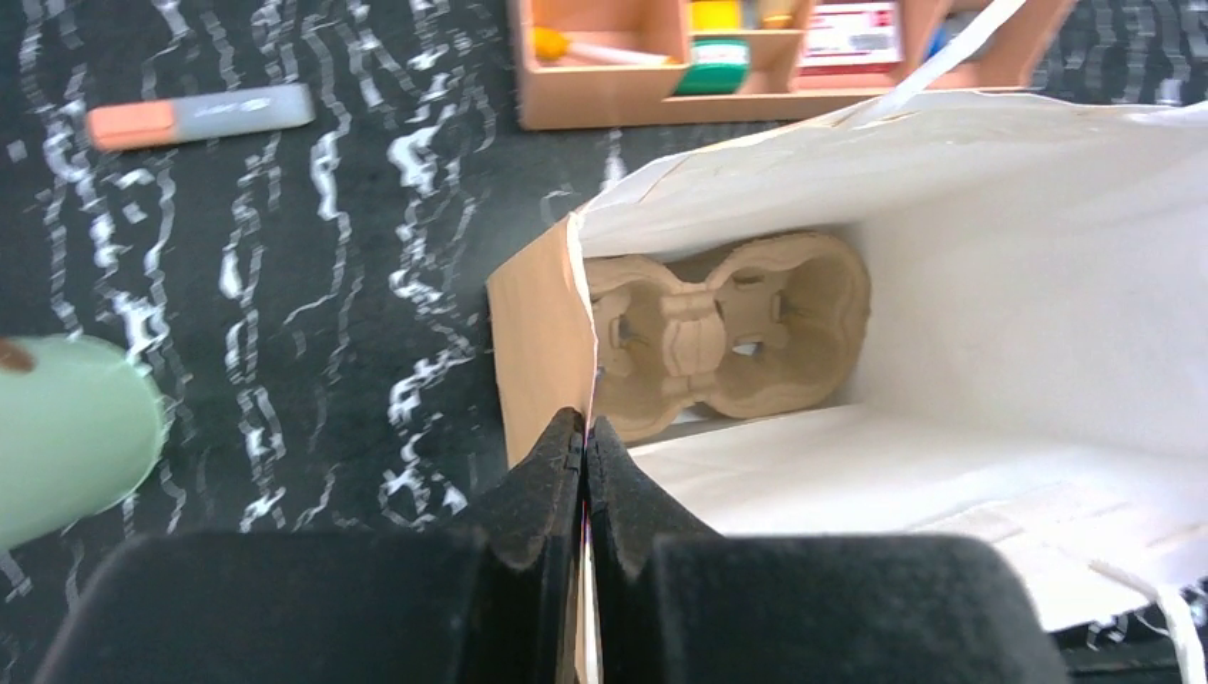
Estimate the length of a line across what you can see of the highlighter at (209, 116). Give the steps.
Real size ≈ 12.1 cm
Edge pixels: (89, 131), (312, 104)
Apparent size = √((312 - 89)² + (131 - 104)²) = 225 px
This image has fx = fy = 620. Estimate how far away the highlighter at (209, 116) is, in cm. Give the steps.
Depth = focal length · real size / apparent size = 620 · 12.1 / 225 = 33.3 cm
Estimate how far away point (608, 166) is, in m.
0.399
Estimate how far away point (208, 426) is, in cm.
36.8
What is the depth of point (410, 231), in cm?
38.2
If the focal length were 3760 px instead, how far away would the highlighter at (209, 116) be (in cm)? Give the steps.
Depth = focal length · real size / apparent size = 3760 · 12.1 / 225 = 202.2 cm
